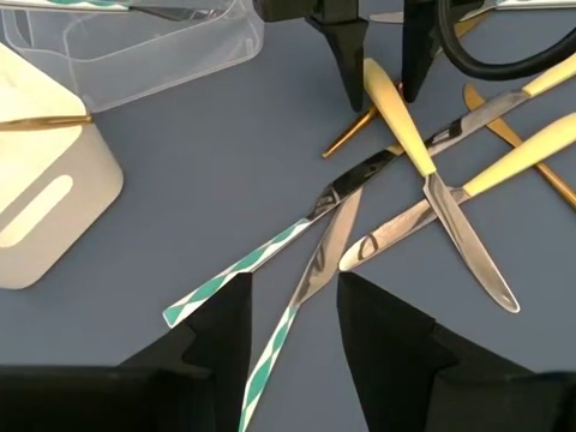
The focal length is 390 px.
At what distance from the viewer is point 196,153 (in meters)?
0.310

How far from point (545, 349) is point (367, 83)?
0.728ft

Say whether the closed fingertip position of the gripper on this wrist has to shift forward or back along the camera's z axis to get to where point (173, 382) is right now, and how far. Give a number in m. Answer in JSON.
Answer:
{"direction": "back", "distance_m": 0.071}

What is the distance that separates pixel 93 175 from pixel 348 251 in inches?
7.19

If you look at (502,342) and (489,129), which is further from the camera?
(489,129)

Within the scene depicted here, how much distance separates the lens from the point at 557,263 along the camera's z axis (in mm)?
275

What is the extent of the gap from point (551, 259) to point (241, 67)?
0.920 feet

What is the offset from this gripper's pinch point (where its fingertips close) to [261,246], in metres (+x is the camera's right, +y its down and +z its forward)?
(-0.021, 0.002, 0.170)

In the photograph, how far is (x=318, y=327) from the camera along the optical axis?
25.8cm

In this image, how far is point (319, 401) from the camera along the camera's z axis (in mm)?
241

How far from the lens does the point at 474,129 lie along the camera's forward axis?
12.41 inches

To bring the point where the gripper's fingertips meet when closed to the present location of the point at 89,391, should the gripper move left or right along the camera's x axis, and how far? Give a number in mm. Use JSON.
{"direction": "left", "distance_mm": 19}

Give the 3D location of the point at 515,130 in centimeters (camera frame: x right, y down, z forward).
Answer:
(17.6, -6.7, 31.6)

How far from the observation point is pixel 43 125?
9.44 inches

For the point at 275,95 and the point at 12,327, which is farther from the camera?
the point at 275,95

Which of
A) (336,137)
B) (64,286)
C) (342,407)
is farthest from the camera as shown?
(336,137)

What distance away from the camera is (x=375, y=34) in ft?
1.165

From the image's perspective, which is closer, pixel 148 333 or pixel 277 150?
pixel 148 333

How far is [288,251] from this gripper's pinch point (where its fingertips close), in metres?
0.168

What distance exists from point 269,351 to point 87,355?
0.407 ft

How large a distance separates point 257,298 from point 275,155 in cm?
11.3

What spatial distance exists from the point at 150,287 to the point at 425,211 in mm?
204

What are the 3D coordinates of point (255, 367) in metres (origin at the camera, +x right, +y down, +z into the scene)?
(-0.021, 0.097, 0.245)

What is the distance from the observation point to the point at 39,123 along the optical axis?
24.3 cm

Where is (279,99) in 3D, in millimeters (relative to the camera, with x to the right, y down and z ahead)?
(-8, -99, 329)

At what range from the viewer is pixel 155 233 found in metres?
0.284

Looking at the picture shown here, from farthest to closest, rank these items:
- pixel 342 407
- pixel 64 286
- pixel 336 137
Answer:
pixel 336 137
pixel 64 286
pixel 342 407
